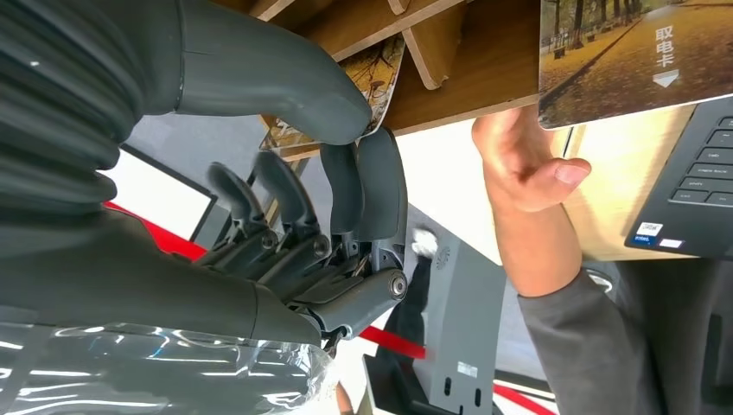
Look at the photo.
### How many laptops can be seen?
One

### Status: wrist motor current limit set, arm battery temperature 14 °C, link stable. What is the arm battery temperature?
14 °C

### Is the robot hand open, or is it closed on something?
Closed on a card

### Find the distance between point [632, 23] and the camera. Reply in plain English.
Estimated at 81 mm.

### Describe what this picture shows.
A dark grey robotic hand pinches a picture card beside a wooden rack, while a person's bare hand is near another card with an autumn scene and part of a laptop shows at the right.

### What is the depth value of point [691, 22]? Reply in plain English.
It's roughly 75 mm from the lens.

### Say whether point [608, 16] sits closer to the lens than the spot located at [466, 83] does. Write 1 for yes and 0 for no.
1

### am i right that point [447, 90] is further from camera than point [616, 40]
Write 1 for yes and 0 for no.
1

